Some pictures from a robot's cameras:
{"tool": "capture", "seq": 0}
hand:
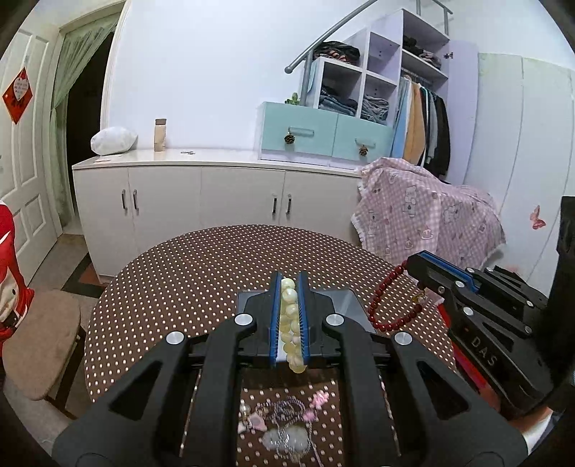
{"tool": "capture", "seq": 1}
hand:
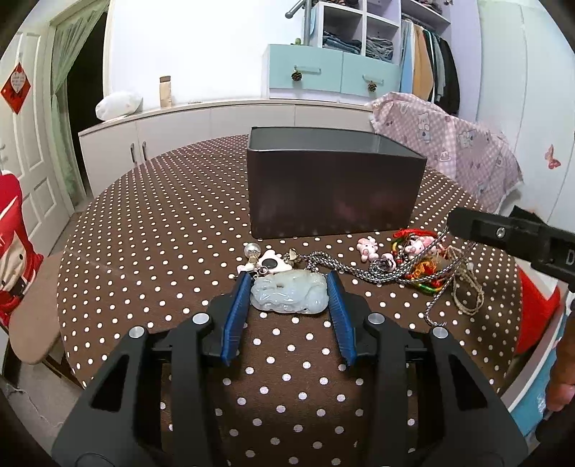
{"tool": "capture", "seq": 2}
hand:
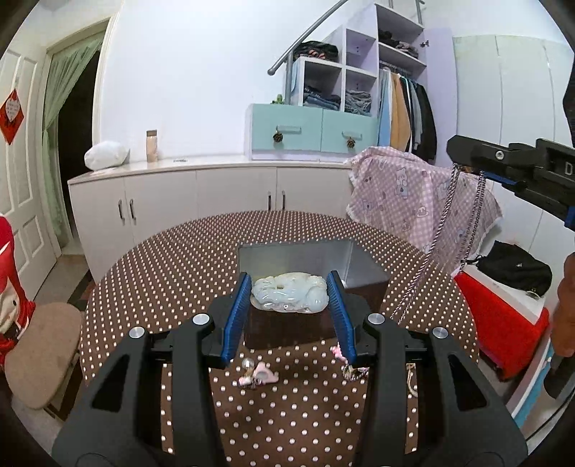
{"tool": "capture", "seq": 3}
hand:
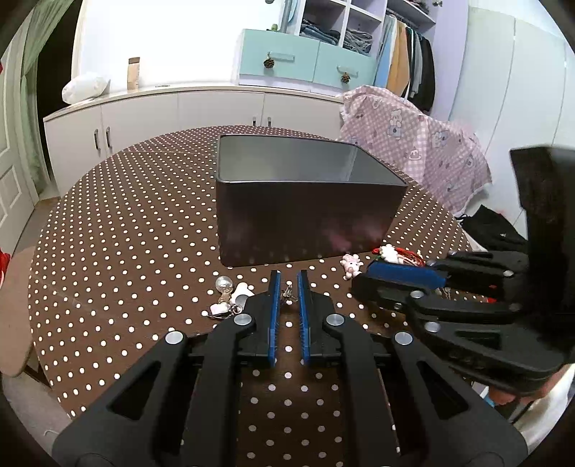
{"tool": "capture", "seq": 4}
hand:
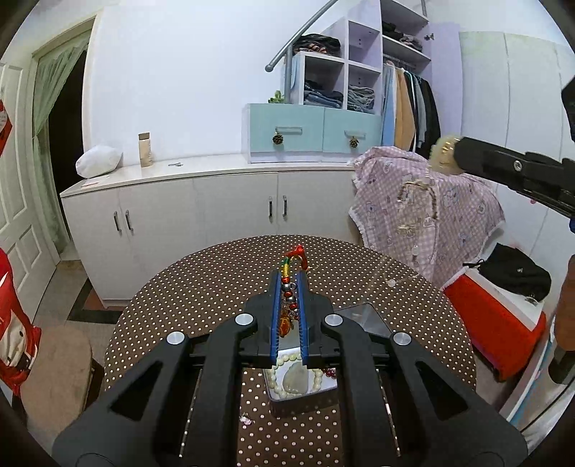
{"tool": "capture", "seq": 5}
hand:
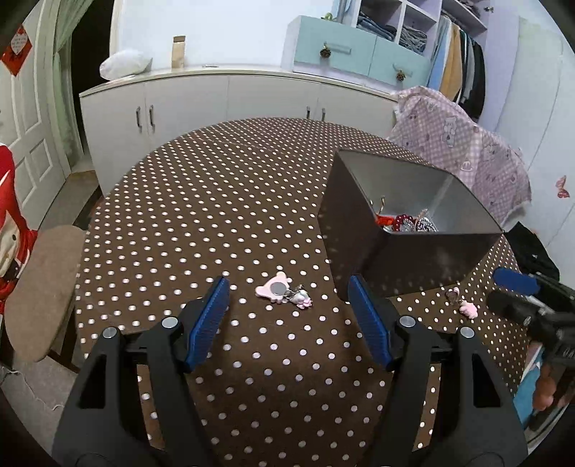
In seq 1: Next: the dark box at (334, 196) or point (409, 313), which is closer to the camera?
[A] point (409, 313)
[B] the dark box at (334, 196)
A
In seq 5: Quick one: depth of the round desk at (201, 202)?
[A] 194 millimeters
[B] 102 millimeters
A
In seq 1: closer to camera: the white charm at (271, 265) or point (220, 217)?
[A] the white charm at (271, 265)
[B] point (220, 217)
A
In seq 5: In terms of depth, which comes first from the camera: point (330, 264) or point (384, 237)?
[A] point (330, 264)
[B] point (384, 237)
B
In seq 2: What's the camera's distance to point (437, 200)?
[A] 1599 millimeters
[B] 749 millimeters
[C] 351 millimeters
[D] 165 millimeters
B
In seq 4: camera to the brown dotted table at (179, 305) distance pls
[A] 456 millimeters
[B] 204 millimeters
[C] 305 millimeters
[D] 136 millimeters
C
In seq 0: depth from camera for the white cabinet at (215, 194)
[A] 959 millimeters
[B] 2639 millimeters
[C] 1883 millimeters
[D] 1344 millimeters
A
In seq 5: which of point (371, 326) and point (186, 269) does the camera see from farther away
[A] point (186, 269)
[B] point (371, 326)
A
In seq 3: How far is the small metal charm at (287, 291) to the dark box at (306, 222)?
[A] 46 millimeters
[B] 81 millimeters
A
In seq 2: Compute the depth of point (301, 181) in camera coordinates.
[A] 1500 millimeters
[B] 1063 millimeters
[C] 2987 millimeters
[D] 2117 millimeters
B
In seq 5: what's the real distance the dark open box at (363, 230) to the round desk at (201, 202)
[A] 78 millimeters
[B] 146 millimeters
B
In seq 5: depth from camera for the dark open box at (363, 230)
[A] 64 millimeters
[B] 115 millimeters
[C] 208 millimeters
B
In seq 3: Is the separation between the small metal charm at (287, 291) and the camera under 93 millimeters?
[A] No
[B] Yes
A
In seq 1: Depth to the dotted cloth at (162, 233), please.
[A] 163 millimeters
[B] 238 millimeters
A
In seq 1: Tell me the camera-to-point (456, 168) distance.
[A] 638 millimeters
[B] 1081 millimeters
A
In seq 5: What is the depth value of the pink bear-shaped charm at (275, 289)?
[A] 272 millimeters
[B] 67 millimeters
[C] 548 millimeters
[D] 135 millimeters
D
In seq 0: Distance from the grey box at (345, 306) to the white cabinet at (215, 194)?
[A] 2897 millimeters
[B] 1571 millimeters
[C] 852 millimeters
C
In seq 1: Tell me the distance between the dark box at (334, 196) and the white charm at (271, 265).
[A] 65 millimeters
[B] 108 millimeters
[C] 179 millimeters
A
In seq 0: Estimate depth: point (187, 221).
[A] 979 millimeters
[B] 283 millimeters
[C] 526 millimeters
A
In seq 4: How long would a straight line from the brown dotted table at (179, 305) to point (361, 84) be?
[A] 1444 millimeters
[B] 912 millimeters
A
